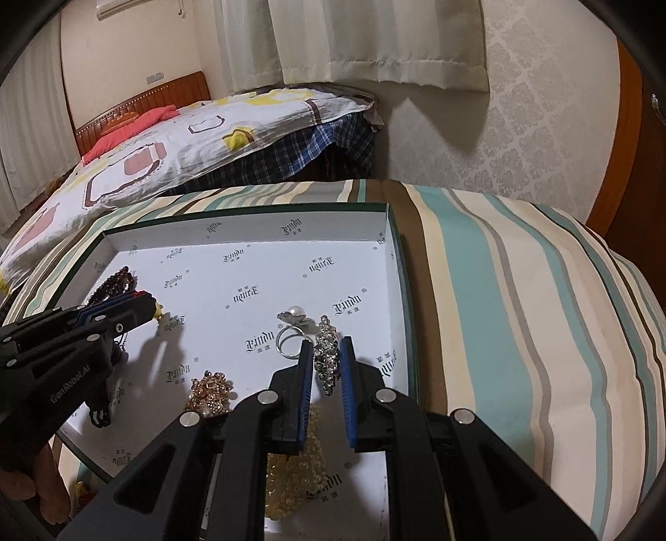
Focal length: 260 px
From the camera, how far is the spot at pixel (x=487, y=366) (cm)?

12.2

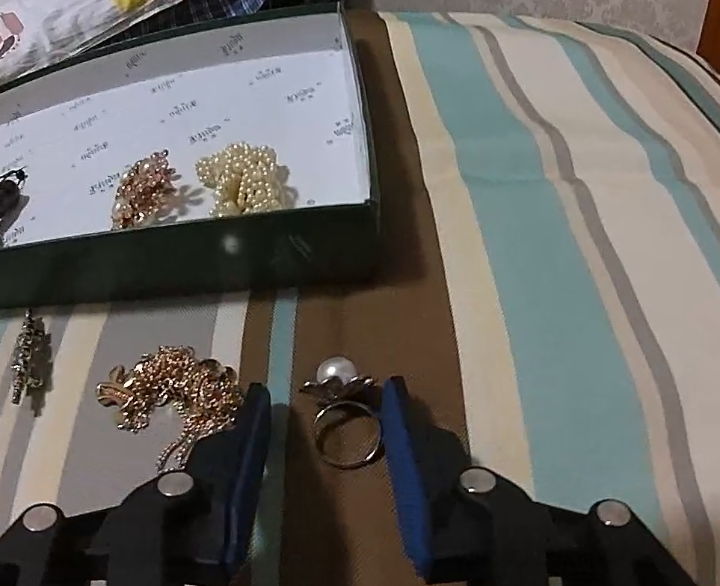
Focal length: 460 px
From the camera, how far is the spot at pixel (x=647, y=194) (cm)?

18.2

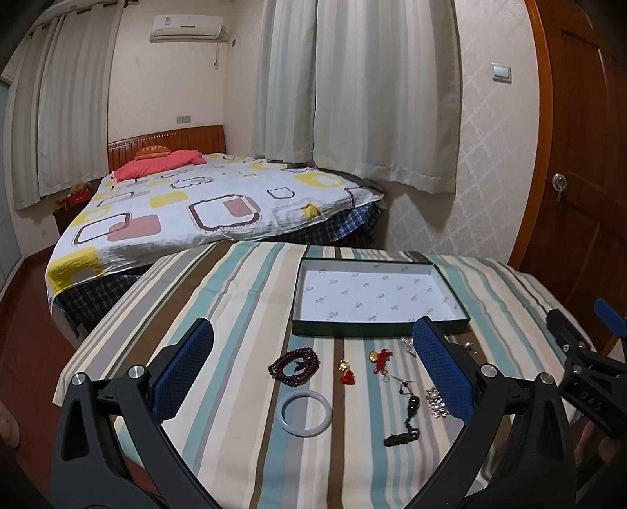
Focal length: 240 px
From the camera, how far is the spot at pixel (x=441, y=230) (cm)?

103.7

